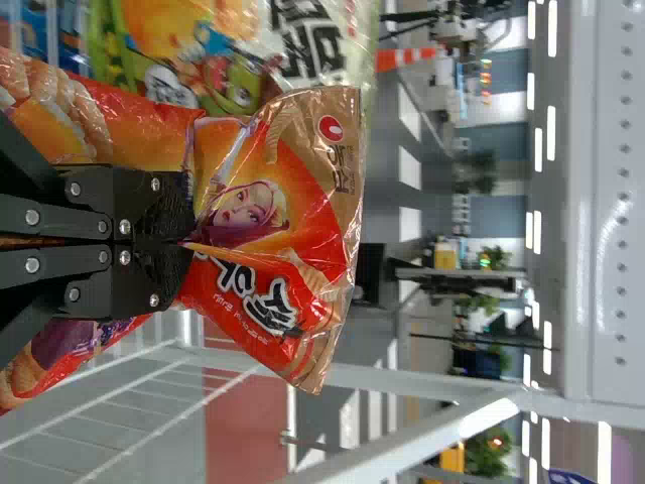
Prompt: Estimate the distance between the camera and the spot at pixel column 475, row 73.
Response: 6.63 m

Prompt: Estimate the distance between the camera and the spot at pixel column 356, row 59.
Response: 0.32 m

Prompt: Estimate the distance between the camera and the spot at pixel column 514, row 328.
Response: 4.94 m

Prompt: Estimate the distance between the camera and the spot at pixel column 505, row 368.
Response: 6.35 m

Prompt: Estimate the distance between the camera and the spot at pixel column 52, row 37.
Response: 0.35 m

Prompt: Estimate the distance between the camera and the spot at pixel column 447, row 390.
Response: 0.30 m

Prompt: Depth estimate for the spot at pixel column 250, row 390, please.
Response: 2.19 m

